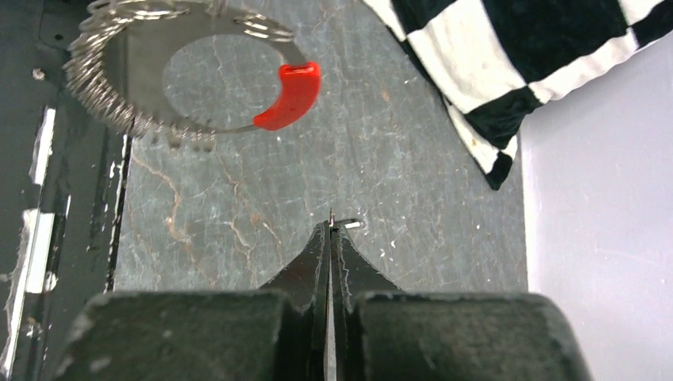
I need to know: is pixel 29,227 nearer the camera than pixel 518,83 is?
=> yes
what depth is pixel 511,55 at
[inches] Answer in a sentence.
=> It's about 19.4 inches away.
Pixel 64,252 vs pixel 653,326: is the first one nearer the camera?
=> yes
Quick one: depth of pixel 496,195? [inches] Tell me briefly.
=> Roughly 25.8 inches from the viewpoint.
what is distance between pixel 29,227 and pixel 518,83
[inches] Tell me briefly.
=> Just about 24.4 inches.
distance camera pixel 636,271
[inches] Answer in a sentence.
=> I'd estimate 22.2 inches.
